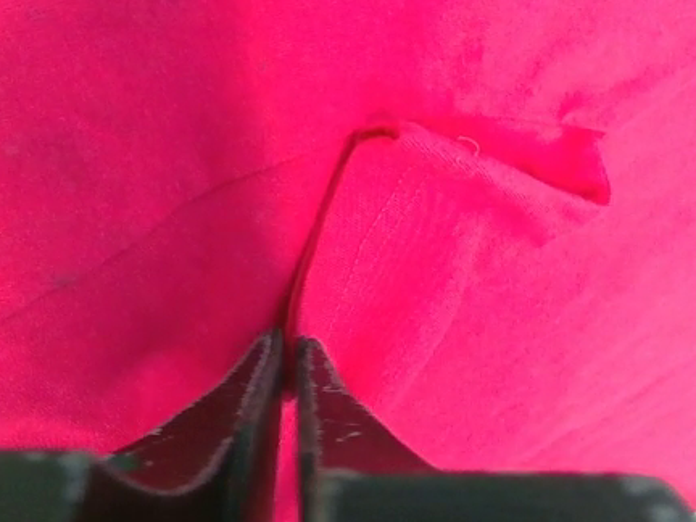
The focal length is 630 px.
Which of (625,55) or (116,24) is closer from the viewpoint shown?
(116,24)

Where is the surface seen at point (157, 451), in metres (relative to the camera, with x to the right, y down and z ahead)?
(-0.024, 0.024, 0.077)

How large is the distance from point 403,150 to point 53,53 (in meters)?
0.08

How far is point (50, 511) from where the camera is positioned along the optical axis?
31 millimetres

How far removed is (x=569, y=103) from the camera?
0.18 meters

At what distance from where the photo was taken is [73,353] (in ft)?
0.47

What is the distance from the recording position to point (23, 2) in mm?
111

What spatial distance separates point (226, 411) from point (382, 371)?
0.10m

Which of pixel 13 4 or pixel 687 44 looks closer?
pixel 13 4

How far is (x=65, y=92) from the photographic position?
0.12 metres

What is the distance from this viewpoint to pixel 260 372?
11.5 cm

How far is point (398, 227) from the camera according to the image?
6.65 inches

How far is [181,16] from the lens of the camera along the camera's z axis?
125mm

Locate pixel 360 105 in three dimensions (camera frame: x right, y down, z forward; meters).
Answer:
(0.003, -0.037, 0.153)

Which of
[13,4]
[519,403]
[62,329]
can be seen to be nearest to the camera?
[13,4]

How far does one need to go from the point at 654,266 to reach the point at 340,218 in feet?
0.46

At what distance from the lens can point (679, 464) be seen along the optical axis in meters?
0.32

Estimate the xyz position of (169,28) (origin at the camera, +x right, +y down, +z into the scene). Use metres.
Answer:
(-0.036, -0.047, 0.125)

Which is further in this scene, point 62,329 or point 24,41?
point 62,329

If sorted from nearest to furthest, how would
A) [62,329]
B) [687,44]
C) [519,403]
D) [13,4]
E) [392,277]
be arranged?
[13,4] < [62,329] < [392,277] < [687,44] < [519,403]

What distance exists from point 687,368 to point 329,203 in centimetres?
20.6

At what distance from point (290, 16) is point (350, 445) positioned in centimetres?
9.4

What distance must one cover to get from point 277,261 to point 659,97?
0.13m
